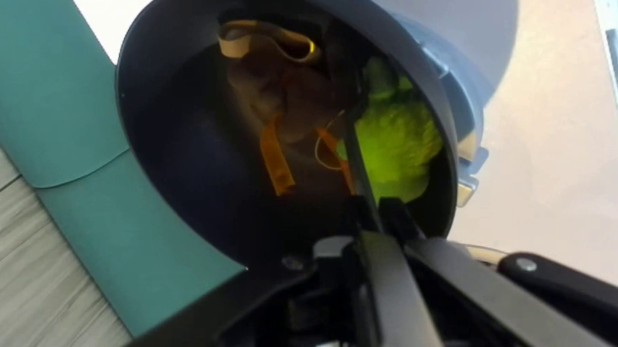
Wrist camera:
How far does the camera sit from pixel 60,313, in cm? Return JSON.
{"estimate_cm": 152.9}
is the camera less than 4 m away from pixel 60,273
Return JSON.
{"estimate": true}
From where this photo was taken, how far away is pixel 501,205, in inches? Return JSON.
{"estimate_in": 11.8}
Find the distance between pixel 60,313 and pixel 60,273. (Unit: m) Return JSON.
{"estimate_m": 0.125}
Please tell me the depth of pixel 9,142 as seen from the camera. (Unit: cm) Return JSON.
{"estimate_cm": 132.2}
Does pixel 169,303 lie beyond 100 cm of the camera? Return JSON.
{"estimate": true}
